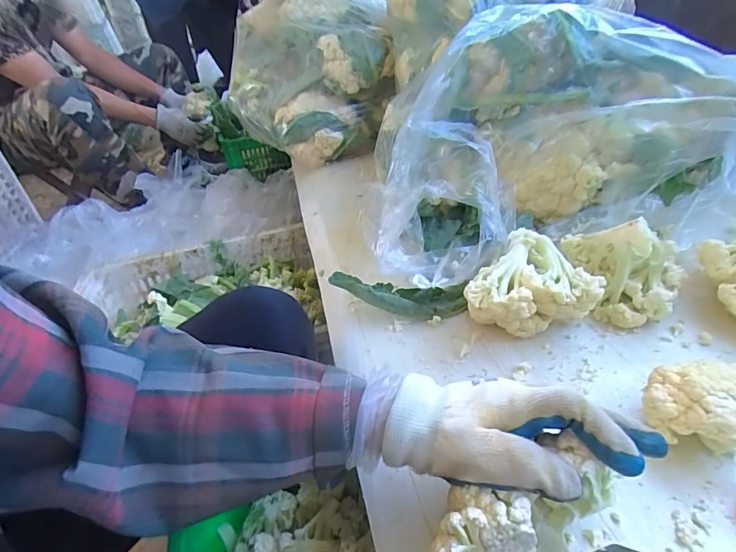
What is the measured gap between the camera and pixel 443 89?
0.494 m

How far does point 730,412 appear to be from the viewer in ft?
0.966

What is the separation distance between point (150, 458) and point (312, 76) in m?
0.824

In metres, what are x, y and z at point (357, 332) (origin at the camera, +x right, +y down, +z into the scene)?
(-0.011, 0.069, 0.525)

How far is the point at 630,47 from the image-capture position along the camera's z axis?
1.562ft

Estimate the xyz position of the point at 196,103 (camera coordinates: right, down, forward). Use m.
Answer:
(-0.521, -0.532, 1.371)

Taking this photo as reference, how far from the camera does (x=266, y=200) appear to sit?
1176 millimetres

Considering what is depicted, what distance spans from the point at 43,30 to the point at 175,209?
2.009 ft

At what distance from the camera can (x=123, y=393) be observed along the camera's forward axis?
10.48 inches

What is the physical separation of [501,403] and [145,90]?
152.8cm

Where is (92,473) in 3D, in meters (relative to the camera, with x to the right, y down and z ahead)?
(-0.151, 0.109, 0.251)

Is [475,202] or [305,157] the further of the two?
[305,157]

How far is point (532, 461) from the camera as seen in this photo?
0.249m

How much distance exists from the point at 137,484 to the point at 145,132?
2269 mm

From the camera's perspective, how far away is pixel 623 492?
31.8 centimetres

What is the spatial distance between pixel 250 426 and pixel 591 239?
0.409 m

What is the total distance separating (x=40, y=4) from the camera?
1.199 metres

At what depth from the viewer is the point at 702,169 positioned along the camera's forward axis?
2.052 feet

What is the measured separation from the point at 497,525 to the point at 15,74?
142.8 centimetres

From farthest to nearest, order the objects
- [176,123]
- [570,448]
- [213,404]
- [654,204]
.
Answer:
1. [176,123]
2. [654,204]
3. [213,404]
4. [570,448]

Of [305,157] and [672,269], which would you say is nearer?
[672,269]

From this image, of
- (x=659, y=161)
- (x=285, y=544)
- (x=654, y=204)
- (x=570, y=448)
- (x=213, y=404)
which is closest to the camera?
(x=570, y=448)

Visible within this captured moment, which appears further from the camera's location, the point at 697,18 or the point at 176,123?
the point at 176,123
